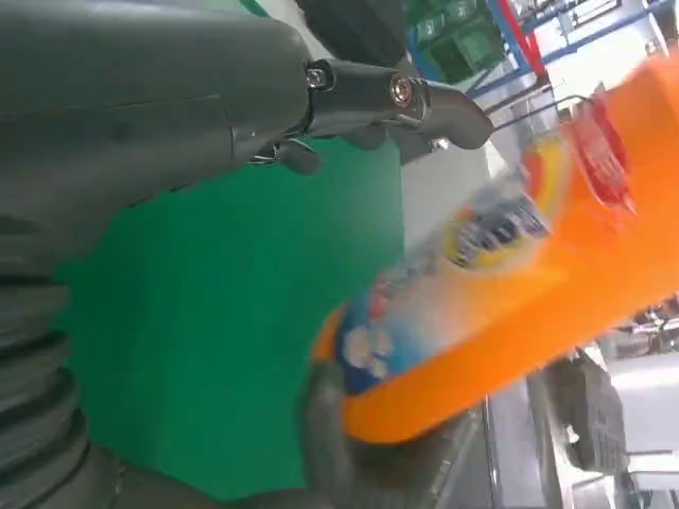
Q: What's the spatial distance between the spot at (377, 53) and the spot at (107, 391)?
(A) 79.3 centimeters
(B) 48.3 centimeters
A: A
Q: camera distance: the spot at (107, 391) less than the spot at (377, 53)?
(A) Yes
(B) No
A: A
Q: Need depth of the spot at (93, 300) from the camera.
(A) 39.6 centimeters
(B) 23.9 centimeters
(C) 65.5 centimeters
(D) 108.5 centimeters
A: A
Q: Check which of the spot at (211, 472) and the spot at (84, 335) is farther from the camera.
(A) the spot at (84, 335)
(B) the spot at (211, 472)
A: B
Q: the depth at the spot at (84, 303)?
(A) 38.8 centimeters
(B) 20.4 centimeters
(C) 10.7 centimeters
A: A
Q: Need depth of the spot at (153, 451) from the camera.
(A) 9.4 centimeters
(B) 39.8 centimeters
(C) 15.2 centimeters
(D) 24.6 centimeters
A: B
